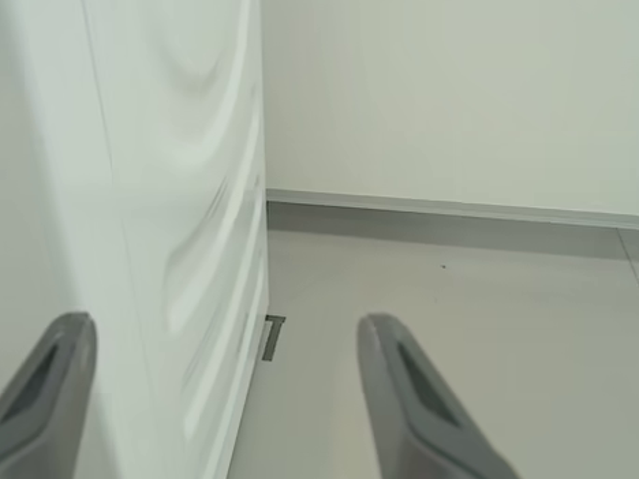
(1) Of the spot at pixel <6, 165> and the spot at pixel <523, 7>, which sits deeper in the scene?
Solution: the spot at pixel <523, 7>
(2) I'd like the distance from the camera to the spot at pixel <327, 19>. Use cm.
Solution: 83.8 centimeters
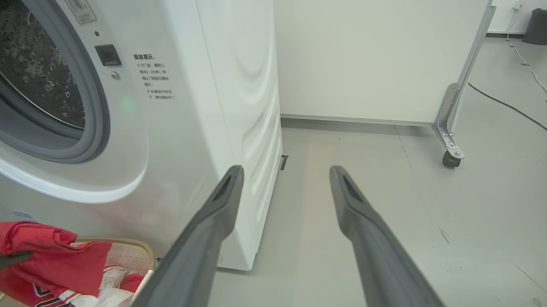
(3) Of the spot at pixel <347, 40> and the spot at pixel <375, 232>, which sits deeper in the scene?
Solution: the spot at pixel <347, 40>
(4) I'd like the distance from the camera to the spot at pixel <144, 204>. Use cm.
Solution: 36.9 centimeters
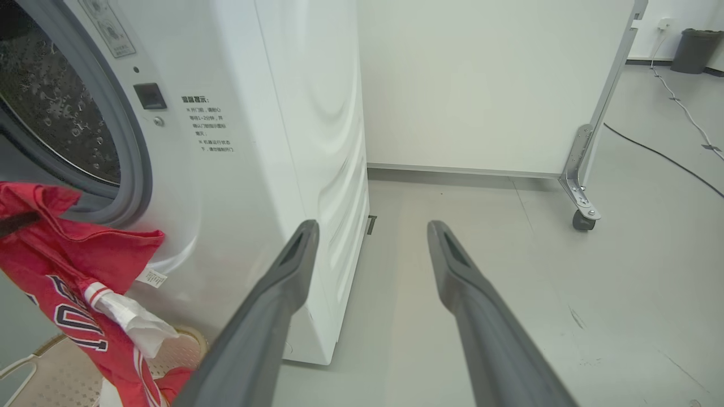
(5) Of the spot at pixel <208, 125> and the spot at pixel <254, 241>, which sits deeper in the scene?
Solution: the spot at pixel <254, 241>
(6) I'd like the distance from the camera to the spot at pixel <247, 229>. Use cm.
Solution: 29.0 centimeters
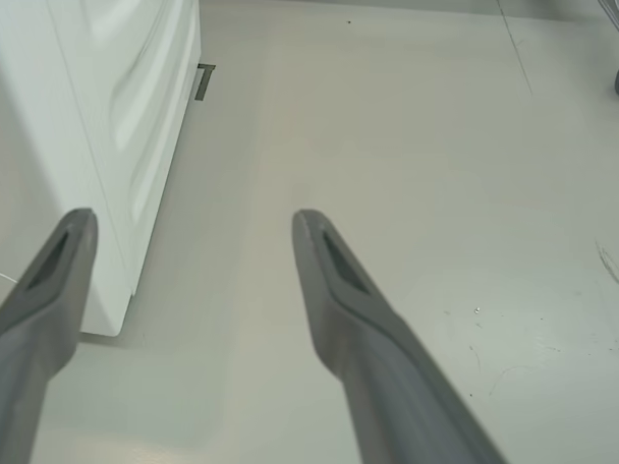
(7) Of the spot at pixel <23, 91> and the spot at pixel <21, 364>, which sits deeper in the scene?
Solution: the spot at pixel <23, 91>
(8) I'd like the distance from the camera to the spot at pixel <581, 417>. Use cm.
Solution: 48.9 centimeters
